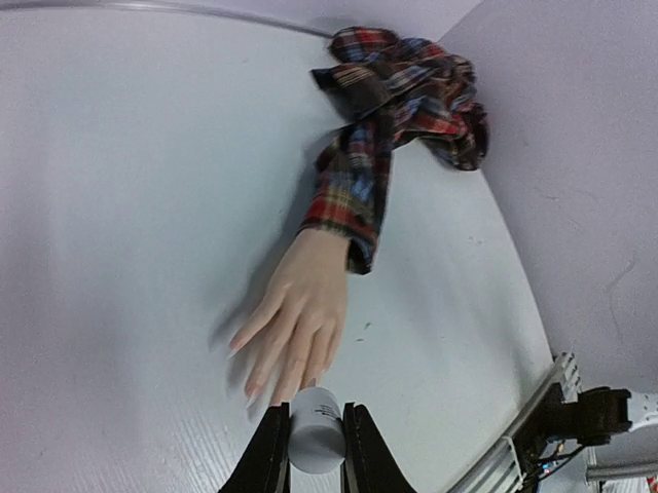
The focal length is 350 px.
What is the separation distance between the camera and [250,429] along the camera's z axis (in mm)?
257

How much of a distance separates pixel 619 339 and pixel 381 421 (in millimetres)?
526

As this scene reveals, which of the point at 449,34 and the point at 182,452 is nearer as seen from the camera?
the point at 182,452

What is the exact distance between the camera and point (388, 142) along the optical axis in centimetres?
43.4

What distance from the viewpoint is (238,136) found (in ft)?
1.205

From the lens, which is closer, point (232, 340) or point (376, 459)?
point (376, 459)

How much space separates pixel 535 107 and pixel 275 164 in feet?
1.764

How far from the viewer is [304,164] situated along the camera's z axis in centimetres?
40.2

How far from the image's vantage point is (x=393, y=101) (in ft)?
1.506

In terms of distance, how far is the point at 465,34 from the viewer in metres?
0.646

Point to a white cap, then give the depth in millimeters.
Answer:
(317,437), 74 millimeters

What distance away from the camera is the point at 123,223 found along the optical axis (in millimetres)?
268

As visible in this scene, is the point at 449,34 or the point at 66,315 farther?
the point at 449,34

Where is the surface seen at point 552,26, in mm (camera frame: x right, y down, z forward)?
(453, -419, 489)

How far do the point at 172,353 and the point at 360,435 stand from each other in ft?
0.731

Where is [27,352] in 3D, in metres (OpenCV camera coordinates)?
(-0.218, 0.083, 0.188)

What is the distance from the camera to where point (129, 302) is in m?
0.248

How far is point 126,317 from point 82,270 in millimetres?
53
